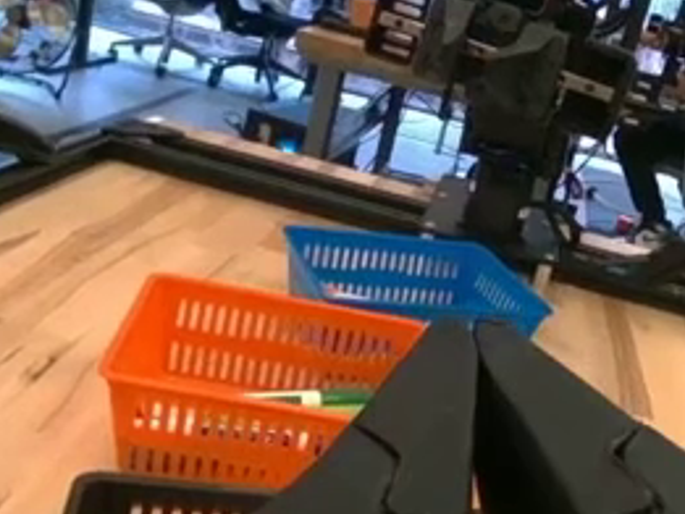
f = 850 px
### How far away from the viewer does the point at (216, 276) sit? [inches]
24.1 in

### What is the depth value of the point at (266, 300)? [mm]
462 mm

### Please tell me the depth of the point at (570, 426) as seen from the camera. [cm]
7.5 cm

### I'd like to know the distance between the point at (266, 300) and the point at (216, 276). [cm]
15.9 cm

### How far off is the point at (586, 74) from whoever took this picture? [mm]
573 mm

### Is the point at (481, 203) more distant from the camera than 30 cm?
yes

